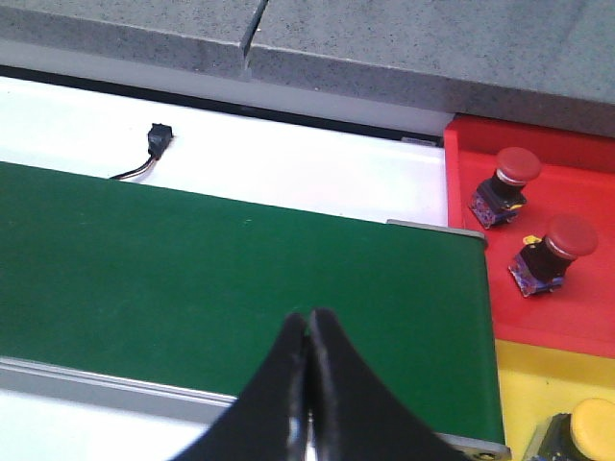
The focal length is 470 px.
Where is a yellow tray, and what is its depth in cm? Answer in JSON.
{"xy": [545, 381], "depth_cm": 36.7}
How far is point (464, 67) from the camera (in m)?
0.456
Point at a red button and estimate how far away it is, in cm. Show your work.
Pixel: (520, 165)
Edge pixels: (498, 164), (540, 164)
Span in pixels = 540 - 498 = 42 px
True span: about 3.5 cm
Distance from the camera = focal length * true span / span in pixels = 470 * 3.5 / 42 = 39.2 cm
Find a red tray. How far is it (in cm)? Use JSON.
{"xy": [573, 317], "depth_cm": 40.1}
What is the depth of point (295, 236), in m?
0.354
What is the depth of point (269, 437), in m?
0.065
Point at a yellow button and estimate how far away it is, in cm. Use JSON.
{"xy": [592, 423], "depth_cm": 27.7}
